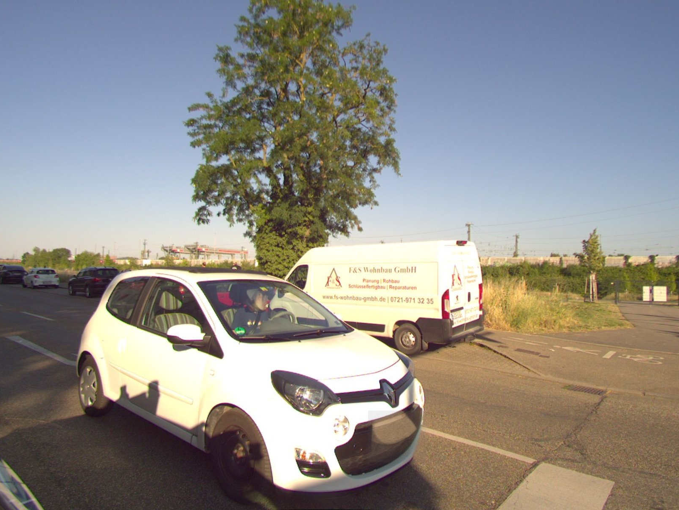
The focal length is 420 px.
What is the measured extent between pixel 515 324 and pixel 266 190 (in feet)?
53.2

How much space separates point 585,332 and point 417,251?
7.65m

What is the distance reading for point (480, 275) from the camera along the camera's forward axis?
10095 millimetres

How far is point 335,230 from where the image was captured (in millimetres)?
22895

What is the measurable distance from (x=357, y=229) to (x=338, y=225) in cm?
186

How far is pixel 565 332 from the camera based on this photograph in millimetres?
12767

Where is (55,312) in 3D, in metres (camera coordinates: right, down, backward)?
(-9.98, 1.96, -14.64)

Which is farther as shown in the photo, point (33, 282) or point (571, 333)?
point (33, 282)

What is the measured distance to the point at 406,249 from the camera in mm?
9356

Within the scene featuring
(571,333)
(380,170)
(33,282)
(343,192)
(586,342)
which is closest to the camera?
(586,342)

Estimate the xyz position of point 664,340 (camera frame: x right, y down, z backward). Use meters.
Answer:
(8.83, 2.25, -11.75)

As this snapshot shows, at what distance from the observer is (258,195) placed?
24.5 m

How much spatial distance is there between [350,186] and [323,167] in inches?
89.5

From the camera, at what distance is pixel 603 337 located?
11860 mm

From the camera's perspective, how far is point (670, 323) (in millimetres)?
16871

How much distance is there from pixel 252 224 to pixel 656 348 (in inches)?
738

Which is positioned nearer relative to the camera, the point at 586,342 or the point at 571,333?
the point at 586,342

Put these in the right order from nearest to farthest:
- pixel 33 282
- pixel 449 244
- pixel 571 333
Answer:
1. pixel 449 244
2. pixel 571 333
3. pixel 33 282

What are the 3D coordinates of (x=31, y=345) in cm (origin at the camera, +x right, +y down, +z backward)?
(-575, 164, -777)

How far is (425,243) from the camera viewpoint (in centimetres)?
914

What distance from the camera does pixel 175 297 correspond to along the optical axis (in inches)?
161

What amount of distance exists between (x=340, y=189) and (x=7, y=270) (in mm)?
32549

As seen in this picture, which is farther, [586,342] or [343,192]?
[343,192]
